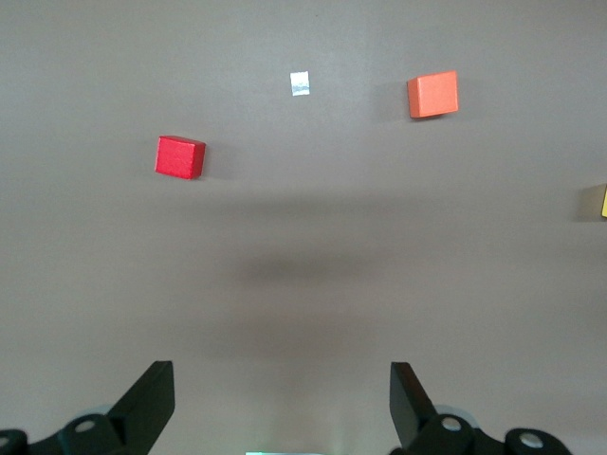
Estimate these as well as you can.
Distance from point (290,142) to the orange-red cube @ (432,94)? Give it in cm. Approximately 20 cm.
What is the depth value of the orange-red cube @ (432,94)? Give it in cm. Approximately 46 cm.
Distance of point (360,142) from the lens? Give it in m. Approximately 0.52 m.
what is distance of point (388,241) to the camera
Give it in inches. Approximately 22 in.
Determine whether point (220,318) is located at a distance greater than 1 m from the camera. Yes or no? No.
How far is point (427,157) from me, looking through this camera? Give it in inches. Approximately 21 in.
